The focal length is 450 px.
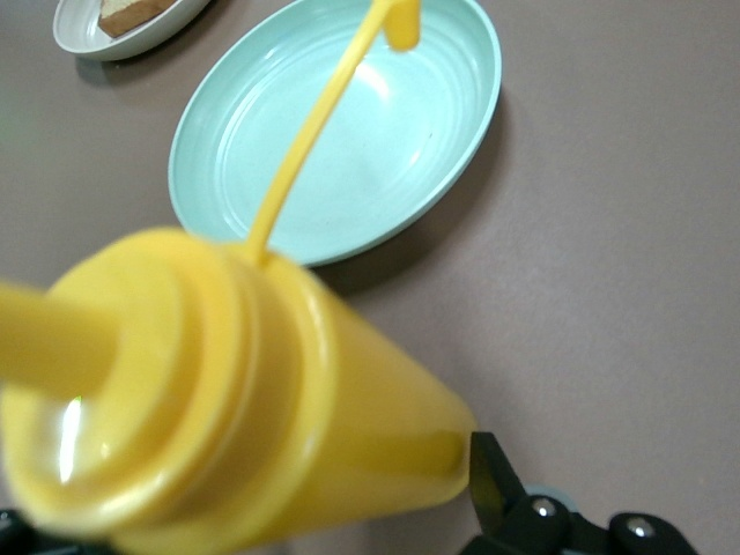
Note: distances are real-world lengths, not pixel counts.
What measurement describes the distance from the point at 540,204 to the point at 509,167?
27mm

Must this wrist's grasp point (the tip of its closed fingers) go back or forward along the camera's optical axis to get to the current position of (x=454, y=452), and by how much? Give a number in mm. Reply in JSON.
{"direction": "back", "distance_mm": 27}

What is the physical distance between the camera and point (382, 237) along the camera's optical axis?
0.194 m

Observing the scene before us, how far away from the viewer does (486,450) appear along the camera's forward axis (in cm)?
13.2

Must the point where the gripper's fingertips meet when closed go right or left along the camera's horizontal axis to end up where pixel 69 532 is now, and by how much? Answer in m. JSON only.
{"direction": "left", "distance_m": 0.022}

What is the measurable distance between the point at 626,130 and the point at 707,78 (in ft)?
0.136

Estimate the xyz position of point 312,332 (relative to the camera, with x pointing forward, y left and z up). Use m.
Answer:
(0.062, 0.008, -0.007)

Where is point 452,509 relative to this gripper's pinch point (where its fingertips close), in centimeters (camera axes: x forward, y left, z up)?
(0.4, -4.1, -2.7)

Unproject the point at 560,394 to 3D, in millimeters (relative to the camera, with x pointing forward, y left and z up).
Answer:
(172, -72, -44)

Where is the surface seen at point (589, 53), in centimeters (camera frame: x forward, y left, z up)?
(22.9, -11.1, 11.7)

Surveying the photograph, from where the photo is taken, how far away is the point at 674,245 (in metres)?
0.178

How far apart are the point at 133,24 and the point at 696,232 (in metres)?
0.465

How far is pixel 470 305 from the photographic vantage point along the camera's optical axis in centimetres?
19.8

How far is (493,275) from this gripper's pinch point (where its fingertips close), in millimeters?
96

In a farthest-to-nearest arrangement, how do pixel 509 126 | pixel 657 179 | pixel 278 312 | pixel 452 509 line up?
pixel 509 126 → pixel 657 179 → pixel 452 509 → pixel 278 312

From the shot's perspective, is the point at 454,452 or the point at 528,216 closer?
the point at 454,452

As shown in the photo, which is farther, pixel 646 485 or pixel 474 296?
pixel 474 296

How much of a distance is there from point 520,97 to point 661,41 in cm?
6.9

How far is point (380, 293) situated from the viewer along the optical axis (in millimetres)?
215

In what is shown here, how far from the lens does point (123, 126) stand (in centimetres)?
35.6

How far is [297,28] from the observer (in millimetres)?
295

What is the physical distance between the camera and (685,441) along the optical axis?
0.152 m

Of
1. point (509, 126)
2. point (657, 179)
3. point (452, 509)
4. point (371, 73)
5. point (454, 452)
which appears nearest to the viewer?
point (454, 452)

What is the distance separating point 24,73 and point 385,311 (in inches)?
19.63

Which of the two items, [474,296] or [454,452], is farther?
[474,296]

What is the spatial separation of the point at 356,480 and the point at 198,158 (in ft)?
0.841

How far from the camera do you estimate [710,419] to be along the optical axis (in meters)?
0.152
